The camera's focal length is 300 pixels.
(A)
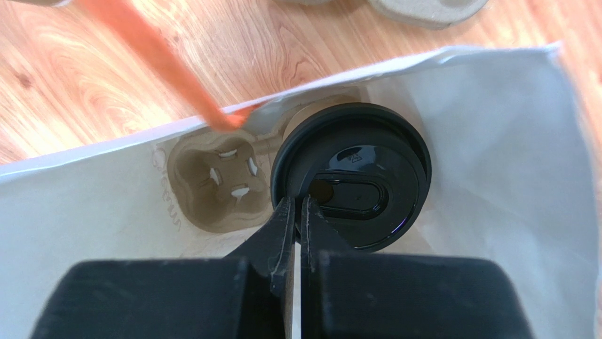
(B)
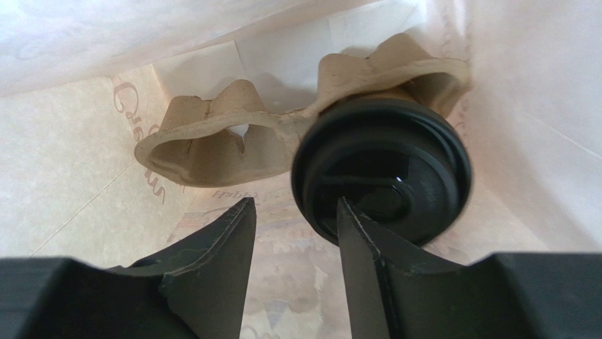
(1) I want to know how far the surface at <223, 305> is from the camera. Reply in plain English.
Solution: Looks like 0.088m.
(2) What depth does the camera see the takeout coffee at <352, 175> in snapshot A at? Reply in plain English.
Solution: I'd estimate 0.152m.
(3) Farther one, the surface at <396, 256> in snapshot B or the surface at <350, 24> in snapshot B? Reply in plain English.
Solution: The surface at <350, 24> in snapshot B is the more distant one.
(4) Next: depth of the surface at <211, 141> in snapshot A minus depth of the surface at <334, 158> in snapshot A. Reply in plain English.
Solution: The surface at <211, 141> in snapshot A is 0.180m farther back.
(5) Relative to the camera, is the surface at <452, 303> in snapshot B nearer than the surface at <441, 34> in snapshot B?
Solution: yes
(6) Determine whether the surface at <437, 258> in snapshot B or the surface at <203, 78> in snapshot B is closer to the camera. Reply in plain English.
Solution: Looks like the surface at <437, 258> in snapshot B.
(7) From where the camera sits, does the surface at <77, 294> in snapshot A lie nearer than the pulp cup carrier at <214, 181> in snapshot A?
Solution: yes
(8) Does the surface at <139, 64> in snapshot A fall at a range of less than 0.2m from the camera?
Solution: no
